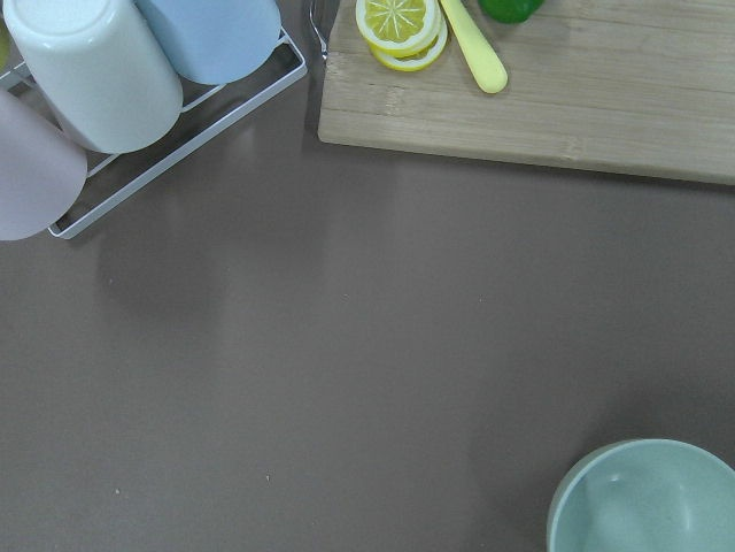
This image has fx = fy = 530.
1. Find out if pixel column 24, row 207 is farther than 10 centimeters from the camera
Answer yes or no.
yes
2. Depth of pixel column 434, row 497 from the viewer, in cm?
38.1 centimeters
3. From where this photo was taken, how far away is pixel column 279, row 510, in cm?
38.2 centimeters
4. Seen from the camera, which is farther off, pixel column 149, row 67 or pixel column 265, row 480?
pixel column 265, row 480
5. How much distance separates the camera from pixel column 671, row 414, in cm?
38.3 centimeters
